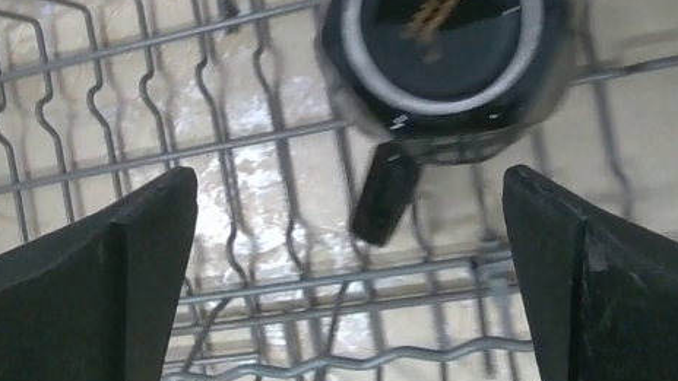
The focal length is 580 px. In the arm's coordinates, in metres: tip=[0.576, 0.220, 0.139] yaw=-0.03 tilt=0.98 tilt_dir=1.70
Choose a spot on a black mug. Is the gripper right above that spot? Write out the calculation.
Black mug: at (452, 27)
Going straight down, the gripper lands at: (373, 175)
Offset right in the picture ≈ 0.028 m
Offset up in the picture ≈ 0.038 m
Picture right, in the arm's axes = (cos(yaw), sin(yaw)) = (cos(-0.03), sin(-0.03)) = (1.000, -0.030)
Picture up, in the arm's axes = (-sin(yaw), cos(yaw)) = (0.030, 1.000)
Move = offset right × picture right + offset up × picture up = 0.028 × (1.000, -0.030) + 0.038 × (0.030, 1.000) = (0.029, 0.037) m
Goal = tip + move = (0.576, 0.220) + (0.029, 0.037) = (0.605, 0.257) m
Distance to move = √(0.029² + 0.037²) = 0.047 m
Lined up (within 0.02 m)? 0.047 ≥ 0.02, so no
